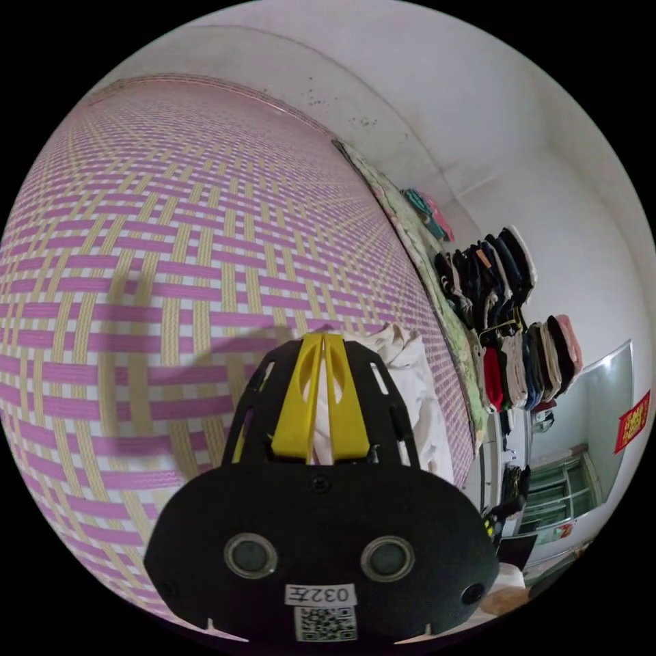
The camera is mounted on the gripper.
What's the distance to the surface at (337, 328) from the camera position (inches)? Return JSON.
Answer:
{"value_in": 10.0}
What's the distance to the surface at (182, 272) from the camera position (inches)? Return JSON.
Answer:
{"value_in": 5.6}
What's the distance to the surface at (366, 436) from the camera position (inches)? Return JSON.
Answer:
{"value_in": 2.6}
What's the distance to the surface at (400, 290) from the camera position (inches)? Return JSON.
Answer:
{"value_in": 18.4}
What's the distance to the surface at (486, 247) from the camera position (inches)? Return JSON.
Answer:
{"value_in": 24.1}
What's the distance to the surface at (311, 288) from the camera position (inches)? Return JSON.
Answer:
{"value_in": 9.9}
